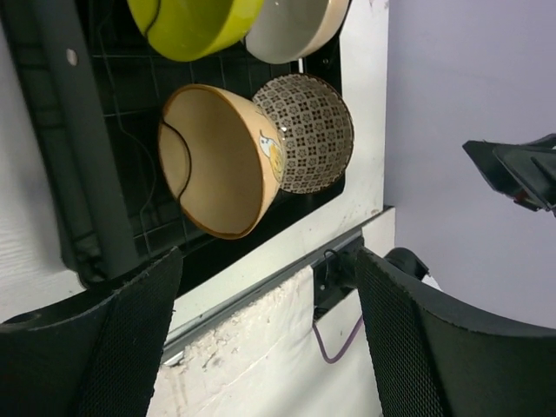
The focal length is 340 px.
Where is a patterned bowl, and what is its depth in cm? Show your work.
Position in the image: (304, 106)
Edges: (290, 74), (327, 187)
Apparent size = sqrt((327 - 290)^2 + (187 - 74)^2) = 119 px
Actual size ≈ 11.0 cm
Distance from the camera = focal length * actual size / apparent size = 340 * 11.0 / 119 = 31.4 cm
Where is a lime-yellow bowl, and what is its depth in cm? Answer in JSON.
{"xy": [186, 30], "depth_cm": 22.5}
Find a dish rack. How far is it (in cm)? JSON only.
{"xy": [82, 39], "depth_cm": 17.3}
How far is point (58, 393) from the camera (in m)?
0.066
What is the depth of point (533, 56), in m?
0.642
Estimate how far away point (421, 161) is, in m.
0.815
